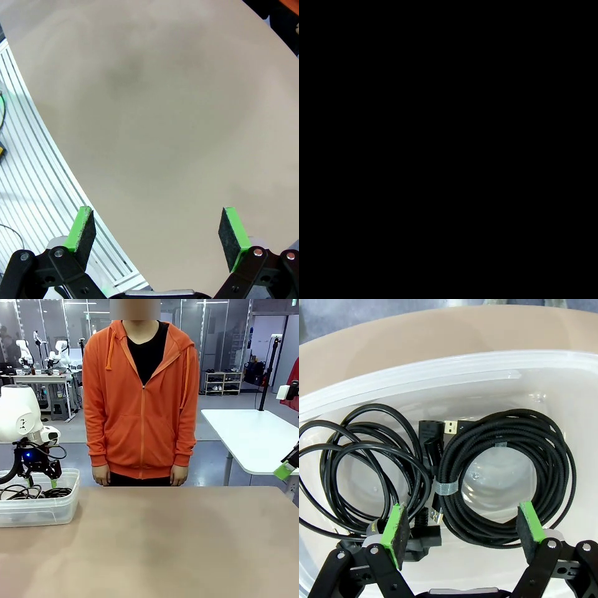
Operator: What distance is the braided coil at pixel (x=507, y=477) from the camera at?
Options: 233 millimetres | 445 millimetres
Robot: 233 millimetres
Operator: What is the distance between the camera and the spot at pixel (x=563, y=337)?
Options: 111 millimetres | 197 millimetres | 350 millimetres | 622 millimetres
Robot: 197 millimetres
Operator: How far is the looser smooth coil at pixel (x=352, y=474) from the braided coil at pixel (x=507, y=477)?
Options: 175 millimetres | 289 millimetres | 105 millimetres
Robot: 175 millimetres
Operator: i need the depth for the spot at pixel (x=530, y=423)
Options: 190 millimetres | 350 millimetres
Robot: 190 millimetres
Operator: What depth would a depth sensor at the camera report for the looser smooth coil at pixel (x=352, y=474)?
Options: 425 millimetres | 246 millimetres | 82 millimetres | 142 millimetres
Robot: 246 millimetres
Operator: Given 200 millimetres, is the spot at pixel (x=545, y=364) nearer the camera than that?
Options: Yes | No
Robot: Yes
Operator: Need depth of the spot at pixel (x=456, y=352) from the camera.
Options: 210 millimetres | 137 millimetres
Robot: 210 millimetres
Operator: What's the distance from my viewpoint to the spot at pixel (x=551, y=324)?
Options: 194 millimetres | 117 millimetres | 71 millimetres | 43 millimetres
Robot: 194 millimetres
